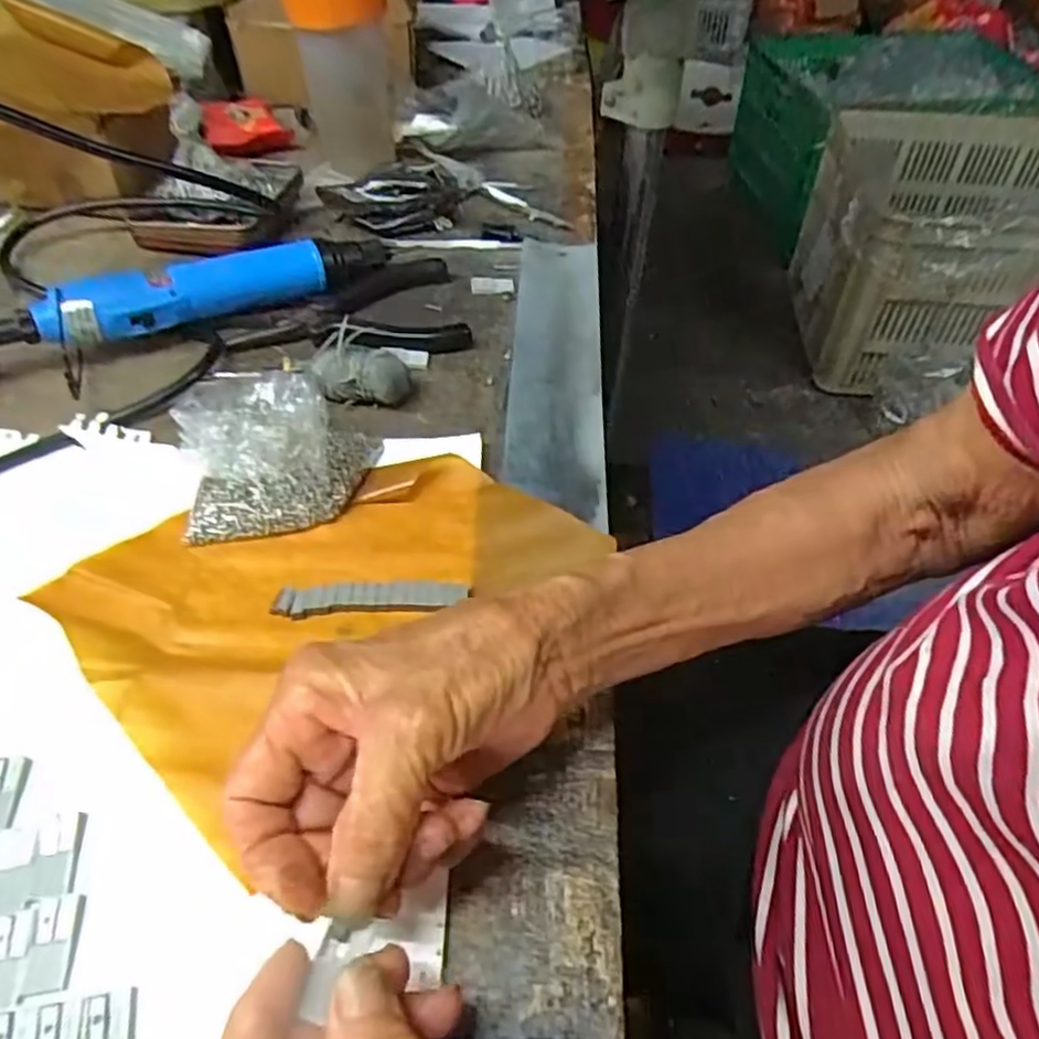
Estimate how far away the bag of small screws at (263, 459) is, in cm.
37.6
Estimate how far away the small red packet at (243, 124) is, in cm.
67.1
